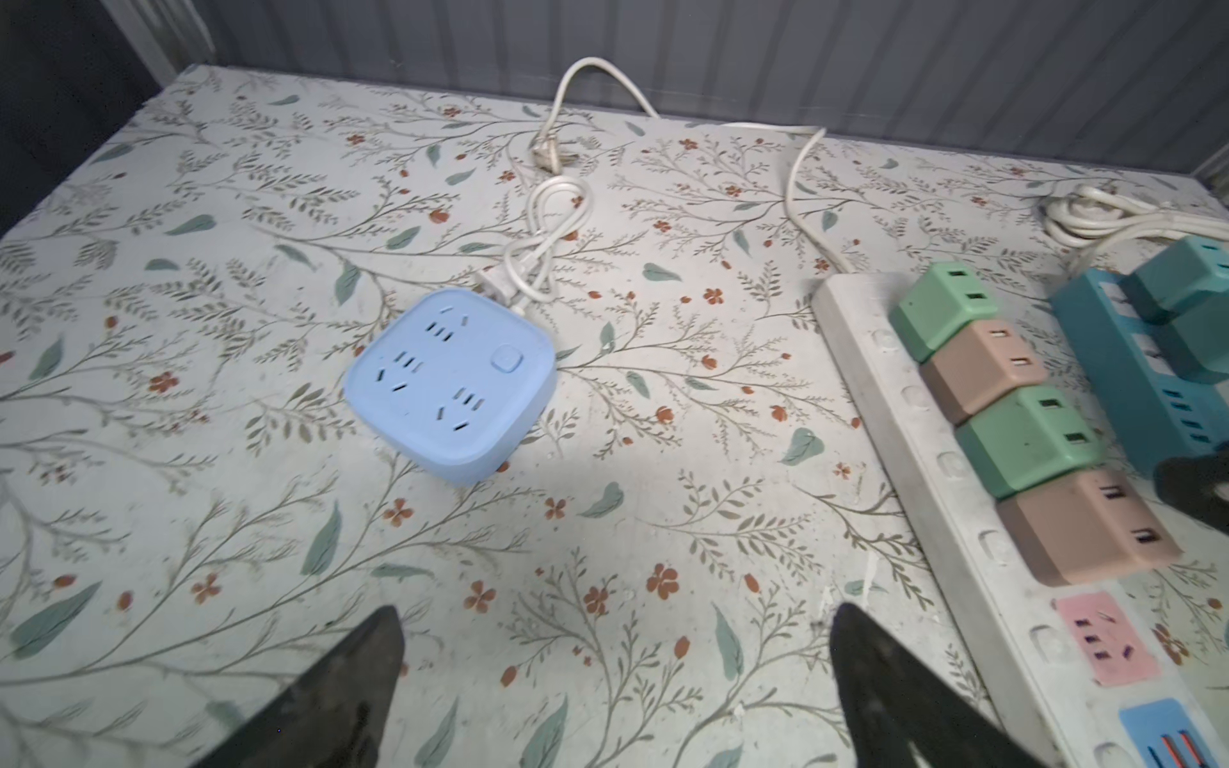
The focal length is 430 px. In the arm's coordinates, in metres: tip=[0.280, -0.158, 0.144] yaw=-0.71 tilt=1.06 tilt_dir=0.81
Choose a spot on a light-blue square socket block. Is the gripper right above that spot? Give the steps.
Light-blue square socket block: at (452, 386)
Spot straight below the gripper: (583, 668)
Offset right in the image ≈ -0.079 m
Offset up in the image ≈ 0.124 m
Image right, in the arm's axes = (cos(yaw), sin(yaw)) = (cos(-0.71), sin(-0.71)) = (0.758, -0.652)
Image up, in the arm's axes = (-sin(yaw), cos(yaw)) = (0.652, 0.758)
Move = offset right * image right + offset up * image up = -0.079 * (0.758, -0.652) + 0.124 * (0.652, 0.758) = (0.021, 0.146) m
New position = tip + move = (0.280, -0.158) + (0.021, 0.146) = (0.301, -0.012) m
Length of the move = sqrt(0.021^2 + 0.146^2) = 0.148 m
Lined up (within 0.02 m)? 0.148 >= 0.02, so no
